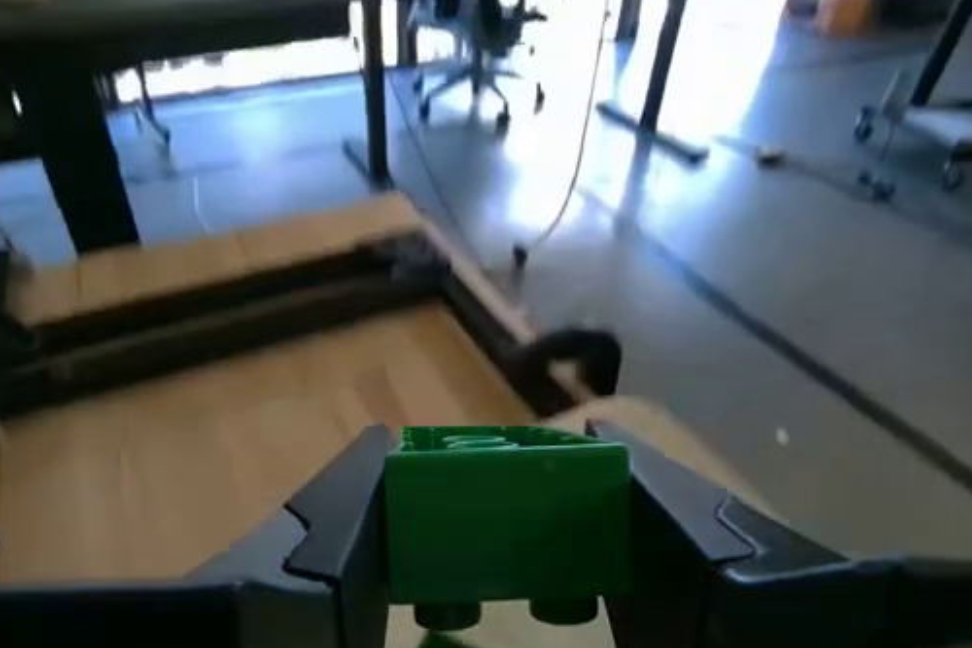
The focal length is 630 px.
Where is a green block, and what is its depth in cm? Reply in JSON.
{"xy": [504, 495], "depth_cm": 8.1}
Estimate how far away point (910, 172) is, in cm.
290.5
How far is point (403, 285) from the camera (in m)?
0.499
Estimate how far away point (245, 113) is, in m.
3.390
